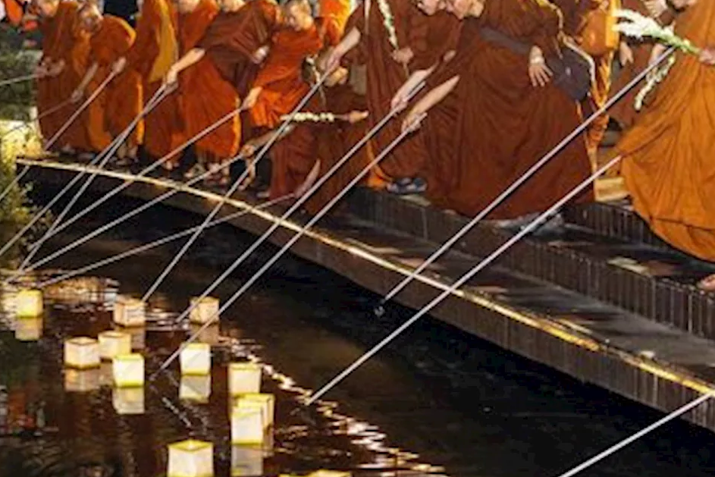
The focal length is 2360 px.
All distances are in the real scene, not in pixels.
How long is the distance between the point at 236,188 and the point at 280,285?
2641 millimetres

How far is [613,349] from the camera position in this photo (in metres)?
9.44

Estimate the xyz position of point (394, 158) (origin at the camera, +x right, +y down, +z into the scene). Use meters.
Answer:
(0.22, -0.48, 14.08)

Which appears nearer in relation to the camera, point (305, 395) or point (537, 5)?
point (305, 395)

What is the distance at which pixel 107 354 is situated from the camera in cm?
1023

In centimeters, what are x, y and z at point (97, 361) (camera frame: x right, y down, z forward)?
(-112, 53, 1016)

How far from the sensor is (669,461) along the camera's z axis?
8412 mm

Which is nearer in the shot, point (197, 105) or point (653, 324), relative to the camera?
point (653, 324)

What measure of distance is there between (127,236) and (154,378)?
18.2 ft

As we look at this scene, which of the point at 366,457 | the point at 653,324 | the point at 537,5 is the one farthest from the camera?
the point at 537,5

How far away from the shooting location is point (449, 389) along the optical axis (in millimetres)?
9806

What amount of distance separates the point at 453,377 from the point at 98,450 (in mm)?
2092

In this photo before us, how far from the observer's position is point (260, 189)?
1594 cm

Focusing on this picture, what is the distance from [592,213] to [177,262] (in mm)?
3037

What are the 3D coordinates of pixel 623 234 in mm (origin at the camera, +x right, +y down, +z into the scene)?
(1330, -19, 11794)

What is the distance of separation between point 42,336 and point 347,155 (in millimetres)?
2814

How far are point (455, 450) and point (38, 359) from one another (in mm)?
2596

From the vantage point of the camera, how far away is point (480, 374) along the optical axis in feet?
33.4

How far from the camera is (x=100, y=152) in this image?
19.3m

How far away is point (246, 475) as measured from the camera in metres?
8.13

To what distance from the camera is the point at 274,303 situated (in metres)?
12.3

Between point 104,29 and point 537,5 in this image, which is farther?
point 104,29

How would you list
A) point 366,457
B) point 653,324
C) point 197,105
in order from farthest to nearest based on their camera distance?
point 197,105
point 653,324
point 366,457
